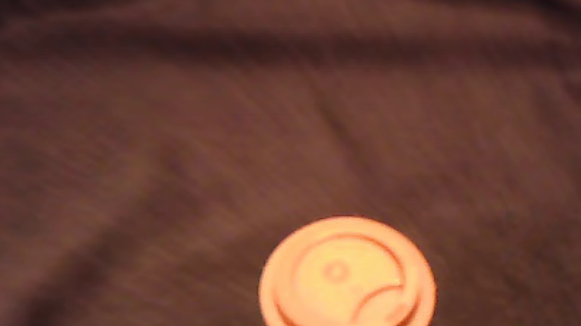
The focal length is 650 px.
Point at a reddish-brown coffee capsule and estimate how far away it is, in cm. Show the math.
Location: (348, 290)
Opposite edges: (258, 293), (434, 293)
Span in the image = 434 - 258 = 176 px
True span ≈ 3.0 cm
Distance from the camera = focal length × true span / span in the image = 650 × 3.0 / 176 = 11.1 cm
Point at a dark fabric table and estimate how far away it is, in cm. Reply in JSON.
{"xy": [69, 202], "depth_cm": 25.4}
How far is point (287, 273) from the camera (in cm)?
11.1
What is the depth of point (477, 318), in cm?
21.2
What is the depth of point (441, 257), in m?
0.23
